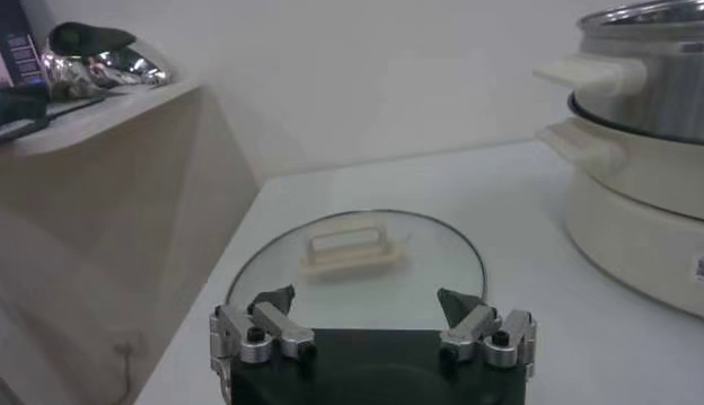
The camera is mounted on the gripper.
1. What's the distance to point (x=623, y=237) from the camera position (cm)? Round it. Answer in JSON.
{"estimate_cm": 31}
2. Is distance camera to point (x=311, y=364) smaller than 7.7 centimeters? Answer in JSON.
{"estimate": false}
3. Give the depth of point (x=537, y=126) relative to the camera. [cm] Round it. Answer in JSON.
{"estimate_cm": 66}
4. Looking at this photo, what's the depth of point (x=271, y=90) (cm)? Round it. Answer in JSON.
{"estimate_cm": 65}
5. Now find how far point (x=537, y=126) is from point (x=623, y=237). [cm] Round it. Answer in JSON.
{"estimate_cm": 39}
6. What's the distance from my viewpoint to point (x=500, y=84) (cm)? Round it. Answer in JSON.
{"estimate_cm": 63}
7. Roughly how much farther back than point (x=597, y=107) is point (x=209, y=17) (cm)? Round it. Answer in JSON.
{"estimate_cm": 30}
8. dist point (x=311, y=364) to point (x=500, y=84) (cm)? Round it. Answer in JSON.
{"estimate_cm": 61}
